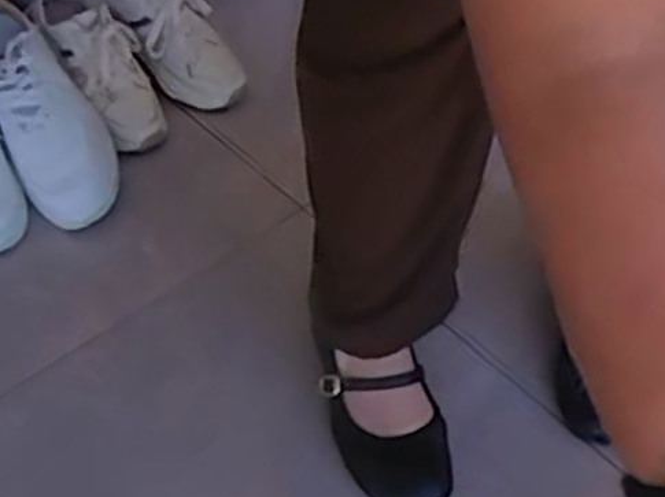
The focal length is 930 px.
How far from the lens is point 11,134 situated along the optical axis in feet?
3.08

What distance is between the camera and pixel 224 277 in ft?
3.10

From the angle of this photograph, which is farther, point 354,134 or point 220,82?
point 220,82

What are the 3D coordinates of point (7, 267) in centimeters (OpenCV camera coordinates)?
(-33.4, 1.9, 93.0)

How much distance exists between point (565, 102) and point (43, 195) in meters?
0.81

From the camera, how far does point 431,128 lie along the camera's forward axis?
2.198ft

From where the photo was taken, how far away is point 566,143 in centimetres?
22.6

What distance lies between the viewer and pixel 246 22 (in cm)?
129.1

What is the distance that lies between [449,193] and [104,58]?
49.0 centimetres

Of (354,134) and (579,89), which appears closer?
(579,89)

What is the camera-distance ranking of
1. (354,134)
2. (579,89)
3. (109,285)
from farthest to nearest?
(109,285)
(354,134)
(579,89)

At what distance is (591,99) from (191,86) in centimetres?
90.9

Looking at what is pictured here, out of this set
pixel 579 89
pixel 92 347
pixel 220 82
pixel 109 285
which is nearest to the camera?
pixel 579 89

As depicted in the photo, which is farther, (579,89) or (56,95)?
(56,95)

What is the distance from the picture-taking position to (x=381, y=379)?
0.82m

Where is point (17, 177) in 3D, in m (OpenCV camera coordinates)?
(-0.326, -0.074, 0.944)

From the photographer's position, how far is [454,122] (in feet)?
2.23

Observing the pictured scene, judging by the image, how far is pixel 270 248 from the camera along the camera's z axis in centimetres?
94.9

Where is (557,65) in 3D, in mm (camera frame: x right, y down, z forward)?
(53, -43, 228)

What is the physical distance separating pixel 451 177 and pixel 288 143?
1.279ft

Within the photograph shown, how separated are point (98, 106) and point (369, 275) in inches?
17.61

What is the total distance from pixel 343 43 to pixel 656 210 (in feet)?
1.36

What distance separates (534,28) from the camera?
0.748 ft
